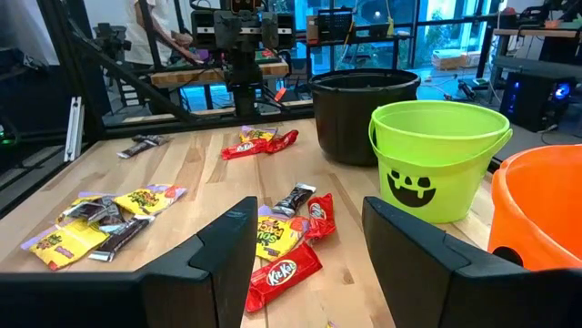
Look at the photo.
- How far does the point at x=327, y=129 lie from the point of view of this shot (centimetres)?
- Its depth is about 48.9 cm.
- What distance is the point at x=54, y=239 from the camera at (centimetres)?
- Estimated at 35.0 cm.
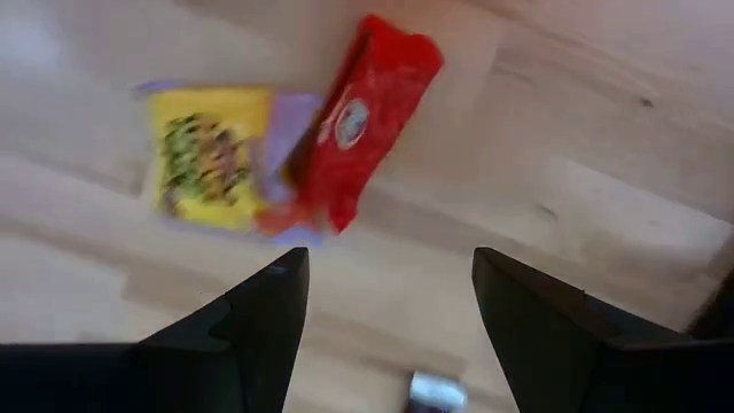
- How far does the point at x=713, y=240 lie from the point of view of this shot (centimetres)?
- Its depth is about 17.8 cm.
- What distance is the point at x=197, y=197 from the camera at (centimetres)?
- Estimated at 16.7 cm.
